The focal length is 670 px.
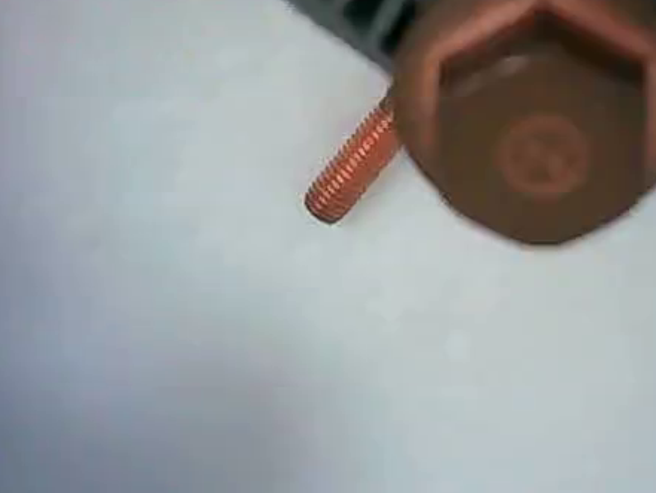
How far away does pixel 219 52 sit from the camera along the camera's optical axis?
346mm

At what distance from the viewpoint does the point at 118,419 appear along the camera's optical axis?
304 millimetres

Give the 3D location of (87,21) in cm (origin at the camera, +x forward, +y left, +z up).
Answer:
(35.5, 12.5, 11.7)

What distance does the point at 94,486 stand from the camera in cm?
29.7

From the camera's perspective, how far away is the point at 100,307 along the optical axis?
0.317 metres

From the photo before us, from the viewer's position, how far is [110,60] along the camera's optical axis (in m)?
0.349

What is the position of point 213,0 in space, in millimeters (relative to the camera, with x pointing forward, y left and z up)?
(353, 60, 128)

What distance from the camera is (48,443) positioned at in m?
0.303

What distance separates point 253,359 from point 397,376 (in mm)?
65

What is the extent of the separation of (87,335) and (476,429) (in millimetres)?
179

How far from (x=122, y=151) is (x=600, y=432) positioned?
255mm

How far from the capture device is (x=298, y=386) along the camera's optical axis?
302 millimetres

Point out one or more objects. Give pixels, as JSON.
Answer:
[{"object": "copper bolt", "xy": [539, 105]}]

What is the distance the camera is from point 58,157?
0.338 meters

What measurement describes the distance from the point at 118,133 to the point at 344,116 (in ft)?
0.369
